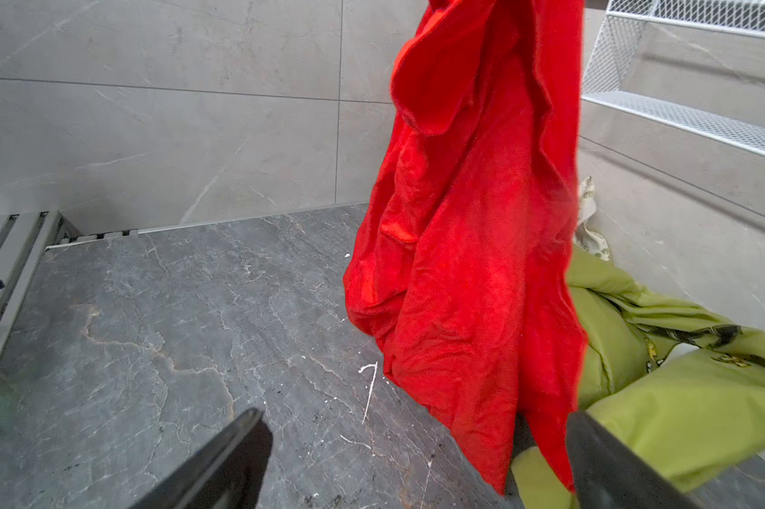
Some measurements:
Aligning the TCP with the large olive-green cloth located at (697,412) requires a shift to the right.
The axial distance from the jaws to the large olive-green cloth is 99mm.
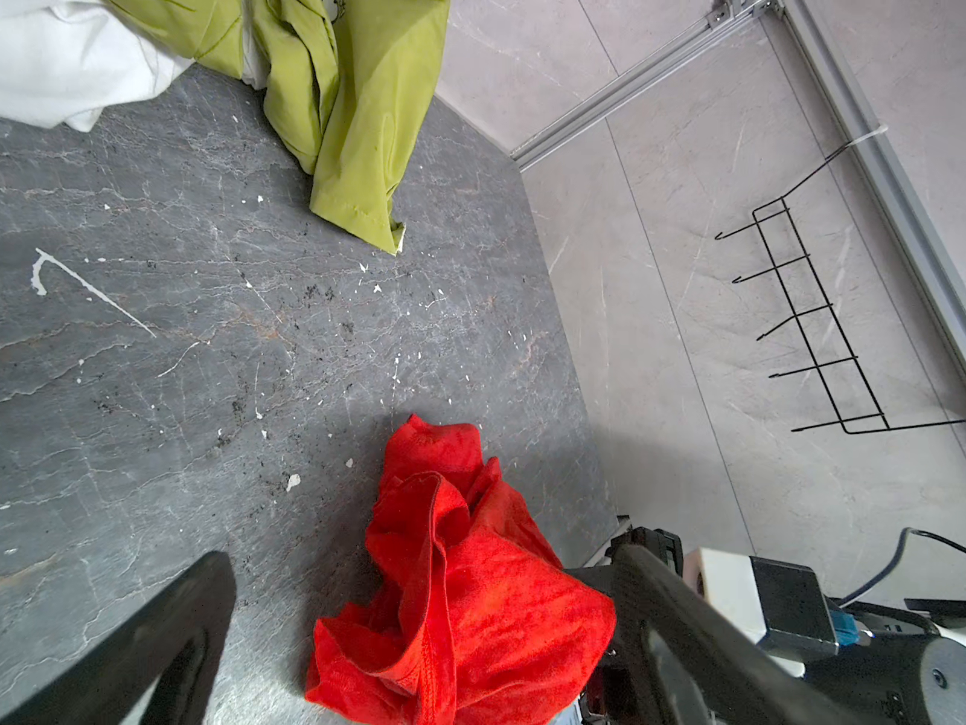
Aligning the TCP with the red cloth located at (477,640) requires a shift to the right.
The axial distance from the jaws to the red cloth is 66mm.
